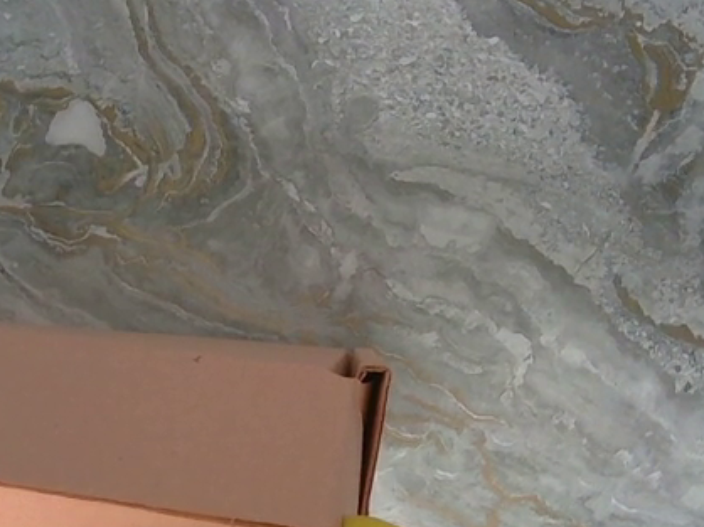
Query: Give me the depth of the spot at pixel column 314, row 324.
Result: roughly 21.9 cm
Query: I'd like the distance from the camera to the spot at pixel column 667, row 438.
Result: roughly 21.3 cm
Query: the depth at the spot at pixel column 489, row 15?
Result: roughly 22.9 cm
Query: Camera-to-spot at pixel column 317, row 431 range?
Result: roughly 10.1 cm
Query: Is the spot at pixel column 309, row 467 less than 22 cm from the camera? Return a boolean.
Result: true
Query: So is the spot at pixel column 474, row 314 further from the camera than 50 cm, would you say? Return a boolean.
Result: false
Query: If I'm looking through this camera, how far away is the spot at pixel column 688, row 83?
Result: roughly 22.5 cm
